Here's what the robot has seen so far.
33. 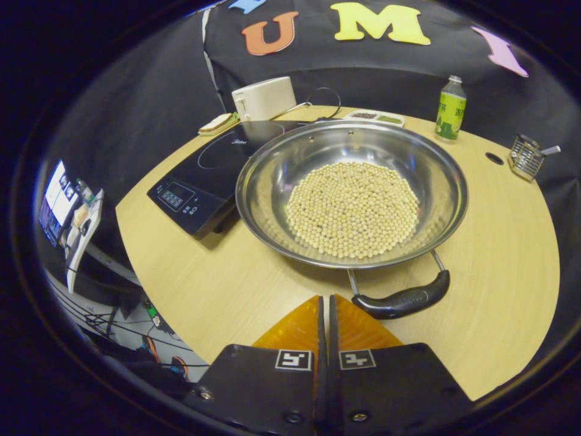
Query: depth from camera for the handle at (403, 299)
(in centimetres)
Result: 11.3 cm
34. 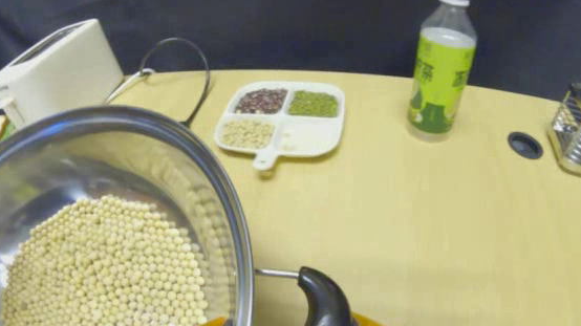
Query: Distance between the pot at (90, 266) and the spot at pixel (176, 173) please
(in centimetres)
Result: 10.5 cm
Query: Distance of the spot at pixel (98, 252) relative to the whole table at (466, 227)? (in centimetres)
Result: 34.0 cm
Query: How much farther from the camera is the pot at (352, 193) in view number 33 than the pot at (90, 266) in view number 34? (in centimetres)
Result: 6.0 cm
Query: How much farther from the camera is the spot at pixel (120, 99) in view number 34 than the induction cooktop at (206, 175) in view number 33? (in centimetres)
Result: 22.8 cm
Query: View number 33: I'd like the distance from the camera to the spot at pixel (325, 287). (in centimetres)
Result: 19.8 cm
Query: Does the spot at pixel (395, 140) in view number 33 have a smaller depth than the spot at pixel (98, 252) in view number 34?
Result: nope
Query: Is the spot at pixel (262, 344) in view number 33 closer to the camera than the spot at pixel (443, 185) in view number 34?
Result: yep
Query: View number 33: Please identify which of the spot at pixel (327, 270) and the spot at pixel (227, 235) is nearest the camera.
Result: the spot at pixel (327, 270)
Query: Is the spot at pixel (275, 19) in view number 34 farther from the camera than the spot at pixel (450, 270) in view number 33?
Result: yep
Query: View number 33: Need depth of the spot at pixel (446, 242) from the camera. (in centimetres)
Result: 18.6 cm
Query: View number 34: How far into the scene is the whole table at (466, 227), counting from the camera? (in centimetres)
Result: 30.9 cm
